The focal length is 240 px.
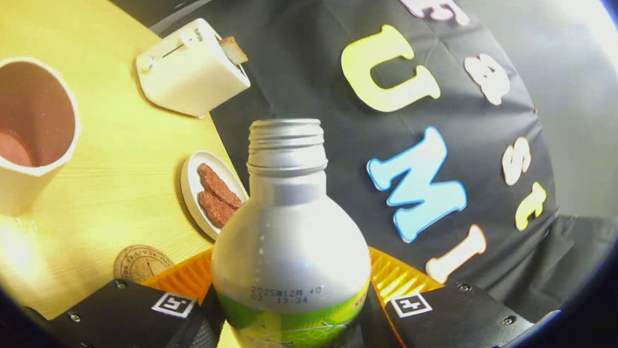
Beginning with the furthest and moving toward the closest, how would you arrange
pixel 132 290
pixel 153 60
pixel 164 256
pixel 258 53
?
1. pixel 258 53
2. pixel 153 60
3. pixel 164 256
4. pixel 132 290

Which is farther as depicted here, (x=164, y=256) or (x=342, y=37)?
(x=342, y=37)

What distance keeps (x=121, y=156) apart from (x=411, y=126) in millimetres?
708

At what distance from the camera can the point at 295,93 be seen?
0.65m

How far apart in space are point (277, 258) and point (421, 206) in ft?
2.30

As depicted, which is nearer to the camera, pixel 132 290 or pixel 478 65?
pixel 132 290

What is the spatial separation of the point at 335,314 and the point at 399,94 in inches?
28.51

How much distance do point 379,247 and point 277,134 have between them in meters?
0.69

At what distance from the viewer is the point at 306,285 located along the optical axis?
0.07m

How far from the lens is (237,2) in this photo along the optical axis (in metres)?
0.62

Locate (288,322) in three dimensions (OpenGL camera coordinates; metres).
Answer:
(-0.006, -0.065, -0.073)

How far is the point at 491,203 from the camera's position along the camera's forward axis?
0.69 metres

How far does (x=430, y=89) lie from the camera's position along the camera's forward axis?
663mm

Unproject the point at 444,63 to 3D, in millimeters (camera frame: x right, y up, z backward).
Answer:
(495, 430, -663)

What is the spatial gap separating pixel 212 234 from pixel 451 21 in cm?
115.4

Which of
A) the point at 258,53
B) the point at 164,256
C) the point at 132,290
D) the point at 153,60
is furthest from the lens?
the point at 258,53

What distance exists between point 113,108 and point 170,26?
71.7 cm

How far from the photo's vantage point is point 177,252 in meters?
0.23

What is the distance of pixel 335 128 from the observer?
2.143ft

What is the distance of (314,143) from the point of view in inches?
3.40

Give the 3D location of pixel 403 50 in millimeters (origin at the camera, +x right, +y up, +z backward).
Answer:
(329, 461, -654)

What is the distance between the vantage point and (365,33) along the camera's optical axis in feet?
2.12

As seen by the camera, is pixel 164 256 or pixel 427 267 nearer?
pixel 164 256
